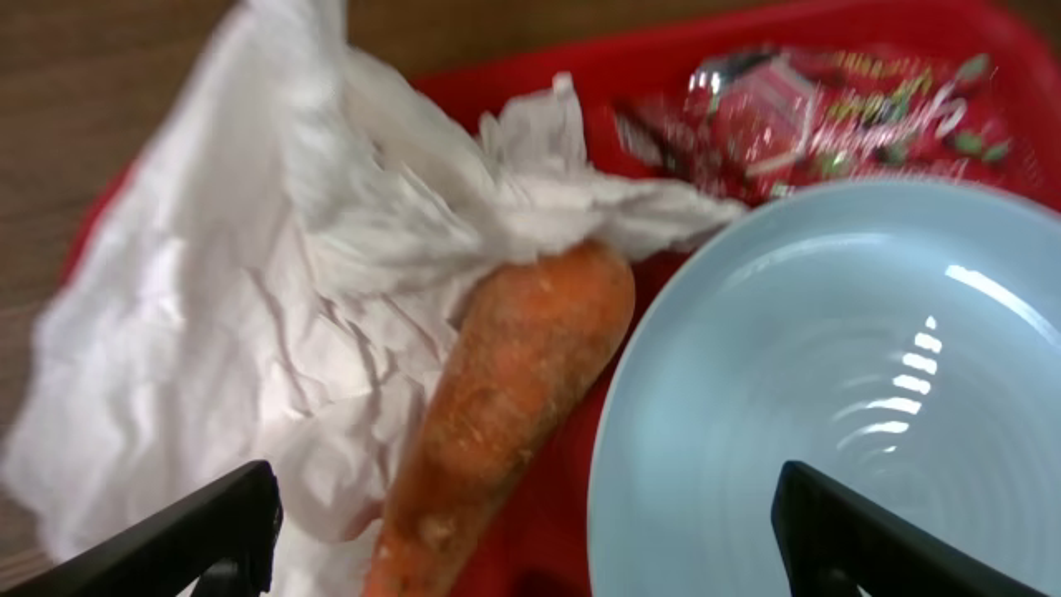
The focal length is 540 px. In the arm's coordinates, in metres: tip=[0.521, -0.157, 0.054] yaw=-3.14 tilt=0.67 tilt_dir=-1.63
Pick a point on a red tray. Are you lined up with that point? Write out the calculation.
Red tray: at (528, 563)
Where the gripper would land if lowered straight down: (520, 472)
Offset right in the image ~ 0.003 m
Offset up in the image ~ -0.027 m
Image right, in the arm's axes = (cos(yaw), sin(yaw)) = (cos(-3.14), sin(-3.14)) = (-1.000, -0.002)
Image up, in the arm's axes = (-sin(yaw), cos(yaw)) = (0.002, -1.000)
Move = offset right * image right + offset up * image up = 0.003 * (-1.000, -0.002) + (-0.027) * (0.002, -1.000) = (-0.003, 0.027) m
New position = tip + move = (0.521, -0.157) + (-0.003, 0.027) = (0.518, -0.130) m
Length of the move = sqrt((-0.003)**2 + 0.027**2) = 0.027 m
Lined up (within 0.02 m)? 0.027 >= 0.02, so no
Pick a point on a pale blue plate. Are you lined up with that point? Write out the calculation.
Pale blue plate: at (846, 342)
Where the gripper would land if lowered straight down: (520, 472)
Offset right in the image ~ 0.099 m
Offset up in the image ~ 0.035 m
Image right, in the arm's axes = (cos(yaw), sin(yaw)) = (cos(-3.14), sin(-3.14)) = (-1.000, -0.002)
Image up, in the arm's axes = (-sin(yaw), cos(yaw)) = (0.002, -1.000)
Move = offset right * image right + offset up * image up = 0.099 * (-1.000, -0.002) + 0.035 * (0.002, -1.000) = (-0.099, -0.035) m
New position = tip + move = (0.521, -0.157) + (-0.099, -0.035) = (0.422, -0.192) m
Length of the move = sqrt((-0.099)**2 + (-0.035)**2) = 0.105 m
Lined up (within 0.02 m)? 0.105 >= 0.02, so no
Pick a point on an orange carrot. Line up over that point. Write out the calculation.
Orange carrot: at (551, 309)
Where the gripper would land if lowered straight down: (520, 472)
Offset right in the image ~ 0.006 m
Offset up in the image ~ 0.036 m
Image right, in the arm's axes = (cos(yaw), sin(yaw)) = (cos(-3.14), sin(-3.14)) = (-1.000, -0.002)
Image up, in the arm's axes = (-sin(yaw), cos(yaw)) = (0.002, -1.000)
Move = offset right * image right + offset up * image up = 0.006 * (-1.000, -0.002) + 0.036 * (0.002, -1.000) = (-0.006, -0.036) m
New position = tip + move = (0.521, -0.157) + (-0.006, -0.036) = (0.515, -0.193) m
Length of the move = sqrt((-0.006)**2 + (-0.036)**2) = 0.036 m
Lined up to begin with (within 0.02 m)? 0.036 >= 0.02, so no
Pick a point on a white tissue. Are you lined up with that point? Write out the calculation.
White tissue: at (244, 337)
Where the gripper would land if lowered straight down: (520, 472)
Offset right in the image ~ -0.070 m
Offset up in the image ~ 0.031 m
Image right, in the arm's axes = (cos(yaw), sin(yaw)) = (cos(-3.14), sin(-3.14)) = (-1.000, -0.002)
Image up, in the arm's axes = (-sin(yaw), cos(yaw)) = (0.002, -1.000)
Move = offset right * image right + offset up * image up = -0.070 * (-1.000, -0.002) + 0.031 * (0.002, -1.000) = (0.070, -0.031) m
New position = tip + move = (0.521, -0.157) + (0.070, -0.031) = (0.591, -0.188) m
Length of the move = sqrt(0.070**2 + (-0.031)**2) = 0.077 m
Lined up (within 0.02 m)? 0.077 >= 0.02, so no
